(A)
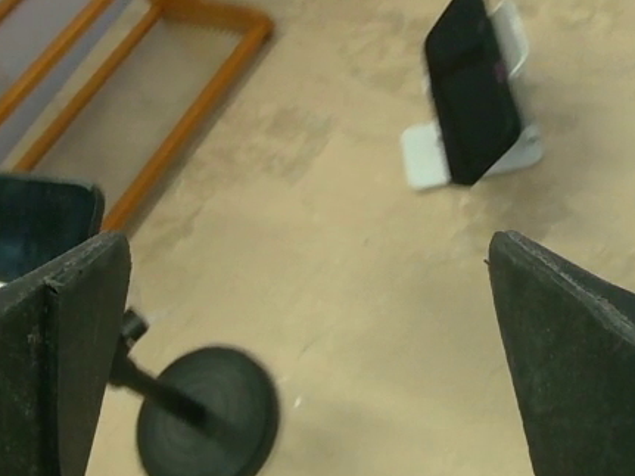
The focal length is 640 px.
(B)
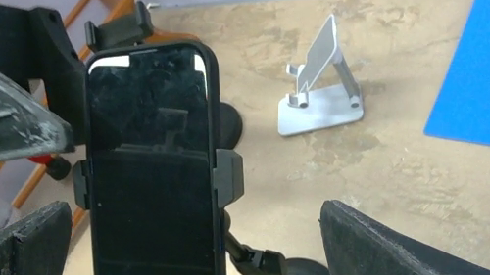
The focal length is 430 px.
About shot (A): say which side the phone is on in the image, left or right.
Left.
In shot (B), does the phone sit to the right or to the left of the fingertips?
Left.
